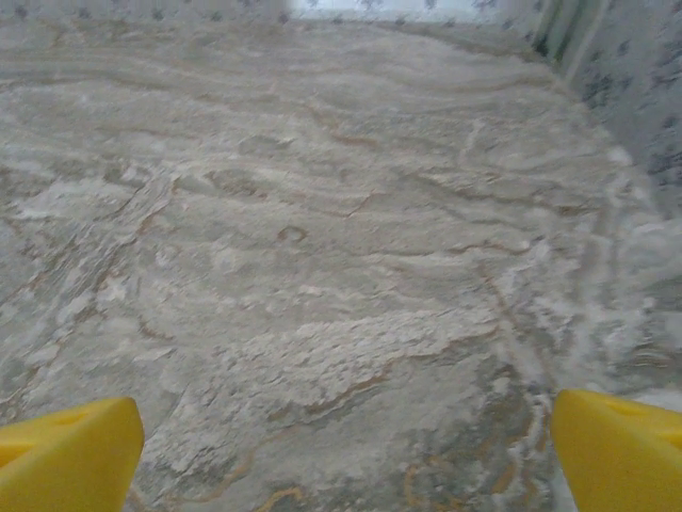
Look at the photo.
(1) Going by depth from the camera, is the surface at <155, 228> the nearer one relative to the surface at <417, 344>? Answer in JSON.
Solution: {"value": false}
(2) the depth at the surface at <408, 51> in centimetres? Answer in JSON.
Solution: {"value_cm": 36.4}
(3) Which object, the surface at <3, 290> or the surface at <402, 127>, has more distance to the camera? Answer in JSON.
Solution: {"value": "surface at <402, 127>"}
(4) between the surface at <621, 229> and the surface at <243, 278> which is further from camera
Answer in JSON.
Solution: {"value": "surface at <621, 229>"}
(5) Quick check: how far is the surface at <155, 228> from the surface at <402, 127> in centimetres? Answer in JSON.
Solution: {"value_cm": 17.3}
